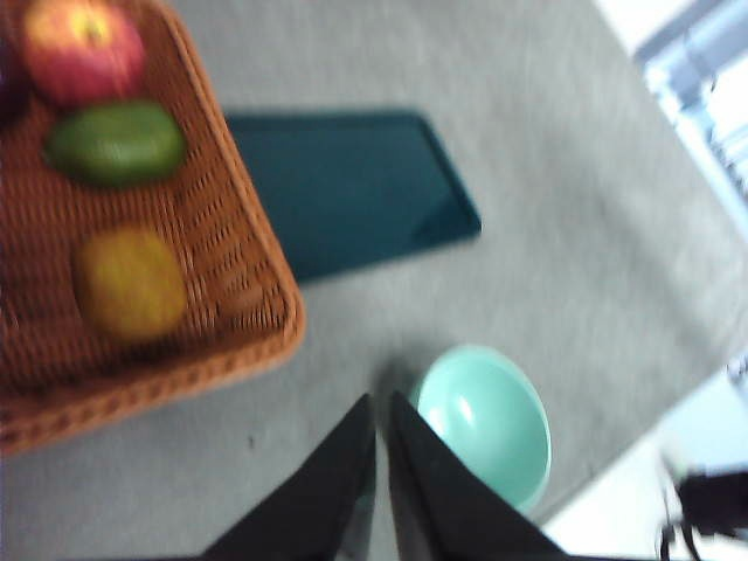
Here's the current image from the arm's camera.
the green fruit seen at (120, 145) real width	2.0 inches
